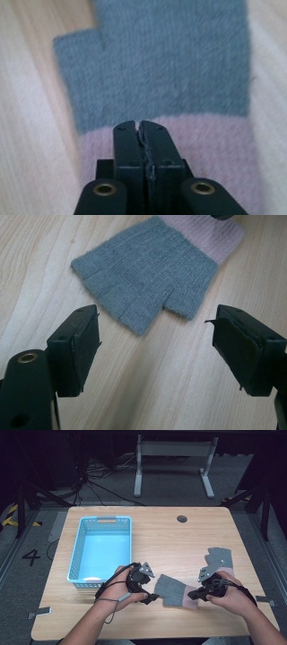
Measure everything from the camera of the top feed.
camera-to-glove located at x=170, y=54 distance	16 centimeters.
larger camera distance pixel x=152, y=151 or the pink cuff located at x=221, y=149	The pink cuff located at x=221, y=149.
range to pixel x=161, y=93	15 centimeters.
the glove located at x=170, y=54 / the pink cuff located at x=221, y=149 distance	6 centimeters.
pixel x=123, y=147 depth	9 centimeters.
pixel x=127, y=112 distance from lens	15 centimeters.
